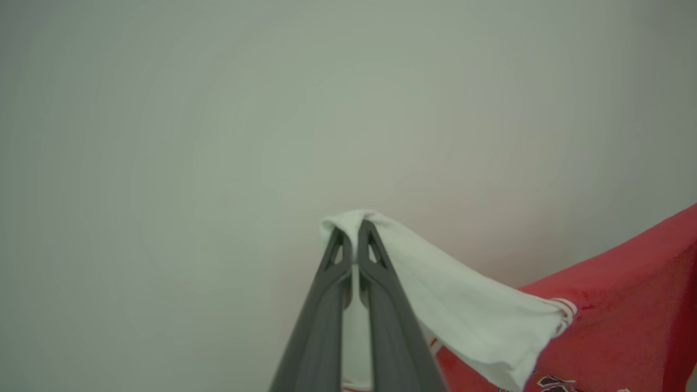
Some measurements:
Of point [487, 196] and point [316, 173], the lower depth value goes to point [316, 173].
The scene depth at point [80, 223] is 19.6 cm.
Of point [216, 370] and point [104, 178], the one with the larger depth is point [216, 370].
As the crow flies, point [216, 370] to point [316, 173] is 21.4 cm.
Point [468, 94] is at a depth of 24.0 cm.
Point [541, 23] and point [80, 223] are 42.7 cm apart.
